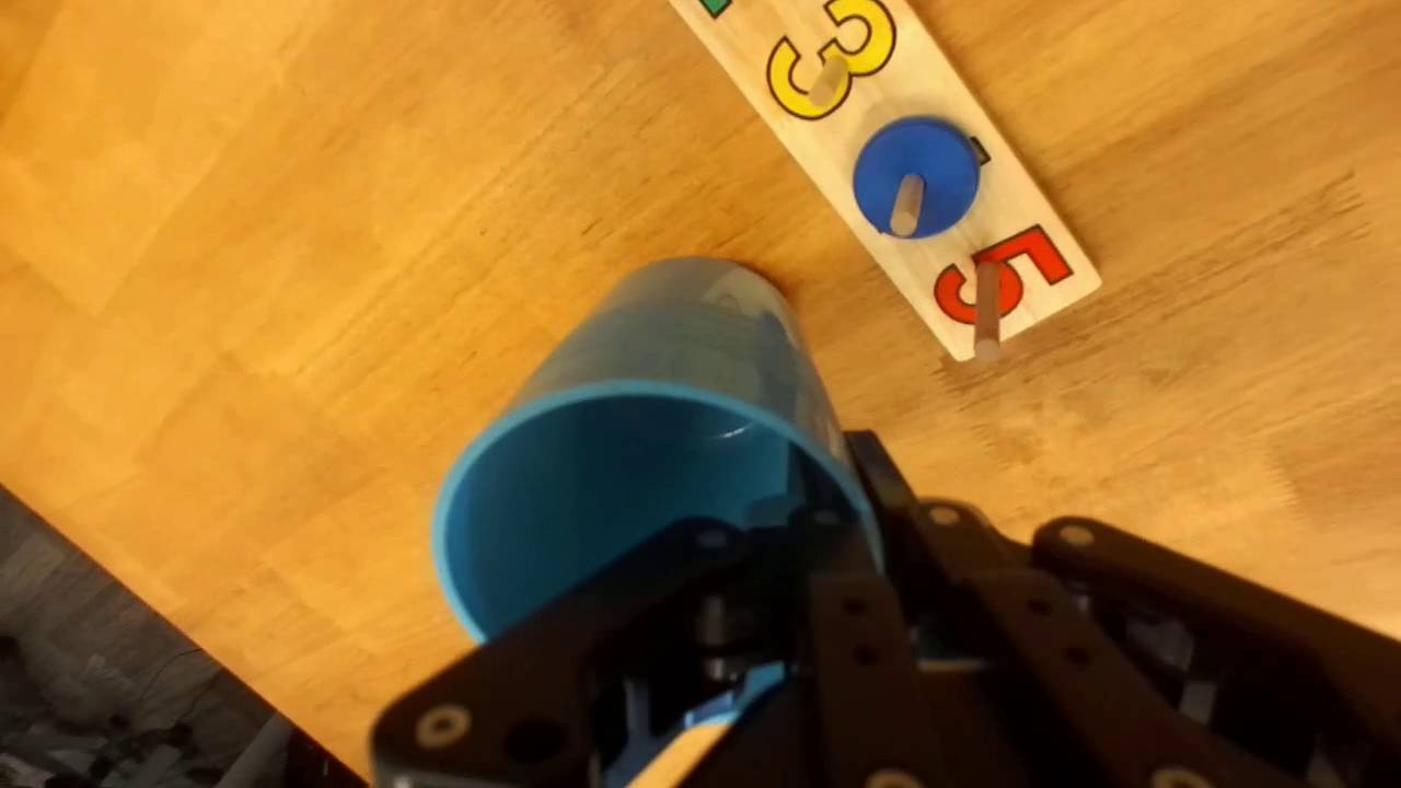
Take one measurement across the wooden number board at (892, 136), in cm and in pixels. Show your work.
Physical size ≈ 5.3 cm
Edges: (822, 192), (961, 82)
Apparent size = √((961 - 822)² + (192 - 82)²) = 177 px
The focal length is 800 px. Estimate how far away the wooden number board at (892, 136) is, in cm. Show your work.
Distance from the camera = focal length · physical size / apparent size = 800 · 5.3 / 177 = 24.0 cm
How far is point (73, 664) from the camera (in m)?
2.723
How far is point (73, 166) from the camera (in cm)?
36.9
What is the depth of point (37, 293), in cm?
42.7
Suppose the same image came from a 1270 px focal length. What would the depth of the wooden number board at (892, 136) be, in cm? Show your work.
Distance from the camera = focal length · physical size / apparent size = 1270 · 5.3 / 177 = 38.0 cm
